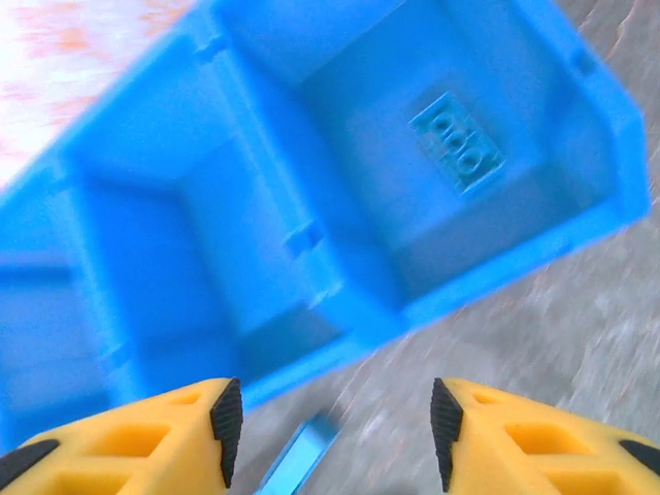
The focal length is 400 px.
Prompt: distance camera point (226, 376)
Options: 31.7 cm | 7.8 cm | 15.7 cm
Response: 31.7 cm

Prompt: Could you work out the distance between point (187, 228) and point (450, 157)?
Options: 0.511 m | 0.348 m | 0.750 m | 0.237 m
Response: 0.237 m

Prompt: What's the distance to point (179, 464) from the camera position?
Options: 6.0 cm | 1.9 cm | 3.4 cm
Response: 6.0 cm

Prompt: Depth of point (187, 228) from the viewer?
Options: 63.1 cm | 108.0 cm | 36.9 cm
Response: 36.9 cm

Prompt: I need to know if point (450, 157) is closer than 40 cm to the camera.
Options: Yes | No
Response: Yes

